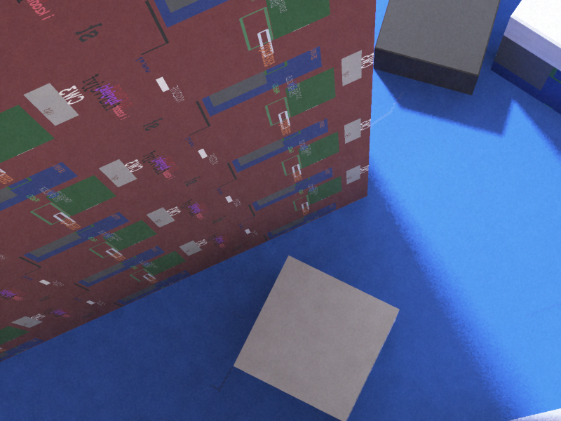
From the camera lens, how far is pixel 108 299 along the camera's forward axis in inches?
14.38

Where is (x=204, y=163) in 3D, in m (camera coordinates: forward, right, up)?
(0.261, -0.017, 0.011)

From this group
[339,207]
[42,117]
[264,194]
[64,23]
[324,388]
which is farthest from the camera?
[339,207]

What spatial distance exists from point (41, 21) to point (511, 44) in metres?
0.23

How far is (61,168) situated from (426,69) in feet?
0.61

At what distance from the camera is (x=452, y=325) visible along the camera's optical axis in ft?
1.25

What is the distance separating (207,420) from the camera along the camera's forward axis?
0.38m

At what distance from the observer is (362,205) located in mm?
389

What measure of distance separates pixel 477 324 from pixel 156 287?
0.11 meters

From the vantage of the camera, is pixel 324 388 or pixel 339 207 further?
pixel 339 207

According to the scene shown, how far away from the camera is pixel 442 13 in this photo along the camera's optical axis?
0.38 metres

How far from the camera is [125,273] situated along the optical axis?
338 millimetres

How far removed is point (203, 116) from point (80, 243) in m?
0.07

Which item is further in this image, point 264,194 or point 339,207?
point 339,207

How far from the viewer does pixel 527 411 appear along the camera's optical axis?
37.3cm

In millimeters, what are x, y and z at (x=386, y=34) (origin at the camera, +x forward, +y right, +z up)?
(375, 34, 57)

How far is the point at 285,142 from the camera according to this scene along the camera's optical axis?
27.5 cm

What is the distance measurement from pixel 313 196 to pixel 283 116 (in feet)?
0.32

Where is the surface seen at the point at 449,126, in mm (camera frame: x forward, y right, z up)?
(392, 57, 28)

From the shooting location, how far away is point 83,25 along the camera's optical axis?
164 mm

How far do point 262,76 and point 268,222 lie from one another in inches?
5.54

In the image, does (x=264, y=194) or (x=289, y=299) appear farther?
(x=289, y=299)

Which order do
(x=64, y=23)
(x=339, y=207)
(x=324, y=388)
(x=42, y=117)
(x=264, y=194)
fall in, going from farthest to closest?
(x=339, y=207), (x=324, y=388), (x=264, y=194), (x=42, y=117), (x=64, y=23)
